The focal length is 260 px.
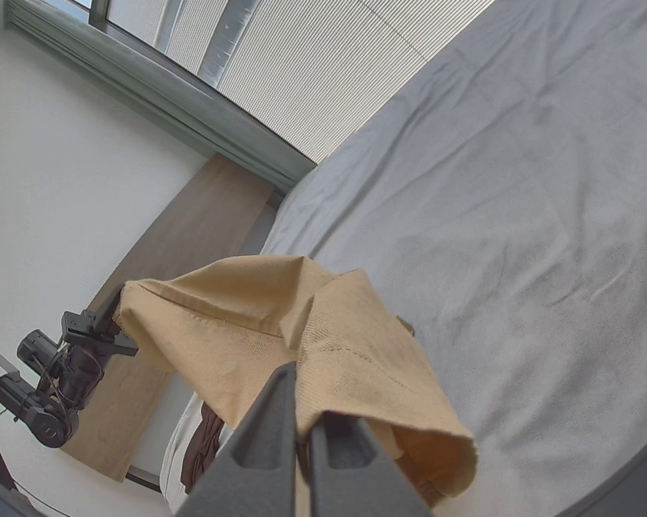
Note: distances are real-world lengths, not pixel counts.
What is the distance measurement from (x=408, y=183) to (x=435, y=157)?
70 mm

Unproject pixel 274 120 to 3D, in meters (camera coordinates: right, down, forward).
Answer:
(-0.250, -0.716, 1.244)

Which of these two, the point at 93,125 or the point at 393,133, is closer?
the point at 393,133

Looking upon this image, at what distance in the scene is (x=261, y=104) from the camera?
118.9 cm

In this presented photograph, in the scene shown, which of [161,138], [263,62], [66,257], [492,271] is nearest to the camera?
[492,271]

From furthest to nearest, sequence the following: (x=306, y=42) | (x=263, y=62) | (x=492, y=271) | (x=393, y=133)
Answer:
1. (x=263, y=62)
2. (x=306, y=42)
3. (x=393, y=133)
4. (x=492, y=271)

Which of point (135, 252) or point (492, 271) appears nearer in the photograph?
point (492, 271)

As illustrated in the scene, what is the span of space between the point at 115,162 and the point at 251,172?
730 millimetres

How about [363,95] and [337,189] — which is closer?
[337,189]

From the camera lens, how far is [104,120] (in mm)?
1031

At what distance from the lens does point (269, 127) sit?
128.2 cm

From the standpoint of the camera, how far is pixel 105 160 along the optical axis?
3.243 feet

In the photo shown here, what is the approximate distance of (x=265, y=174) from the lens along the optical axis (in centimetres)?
138.2

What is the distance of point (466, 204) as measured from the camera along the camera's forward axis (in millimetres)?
329

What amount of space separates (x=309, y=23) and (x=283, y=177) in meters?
0.771

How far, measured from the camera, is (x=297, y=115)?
119.6cm

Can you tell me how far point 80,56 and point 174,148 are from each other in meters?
0.828

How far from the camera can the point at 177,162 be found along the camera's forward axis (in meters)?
1.245

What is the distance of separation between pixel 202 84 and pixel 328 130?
0.737 metres

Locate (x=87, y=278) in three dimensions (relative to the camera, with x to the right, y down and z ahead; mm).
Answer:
(-916, 106, 807)

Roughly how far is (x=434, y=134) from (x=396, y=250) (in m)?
0.277

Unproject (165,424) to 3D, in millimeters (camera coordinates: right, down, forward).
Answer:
(-524, 589, 743)

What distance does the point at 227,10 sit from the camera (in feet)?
2.748
